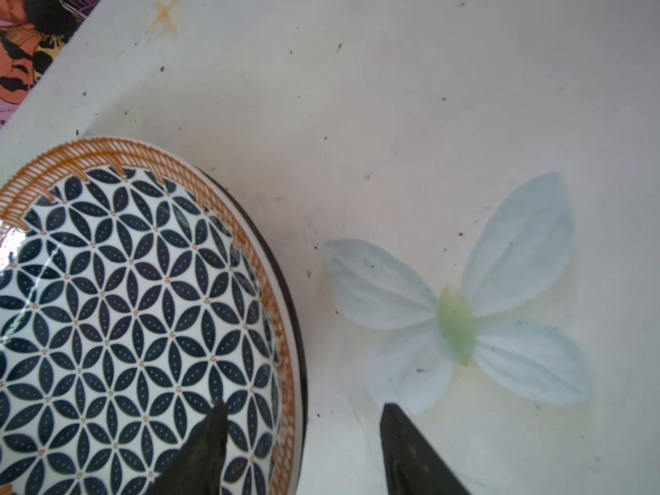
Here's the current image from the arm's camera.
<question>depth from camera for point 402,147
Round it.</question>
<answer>14 centimeters.</answer>
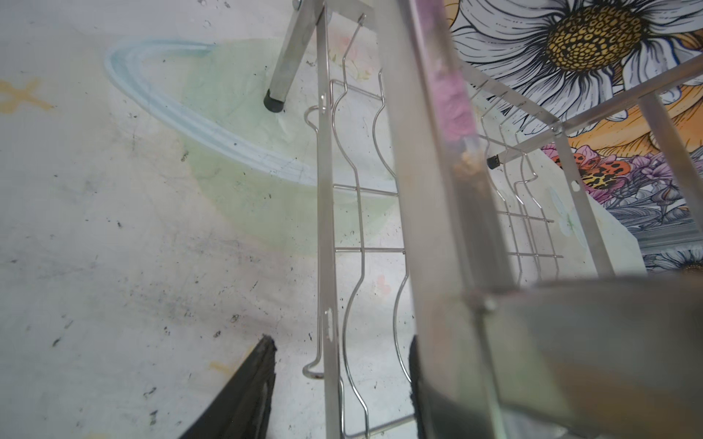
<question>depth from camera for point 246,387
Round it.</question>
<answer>7 centimeters.</answer>
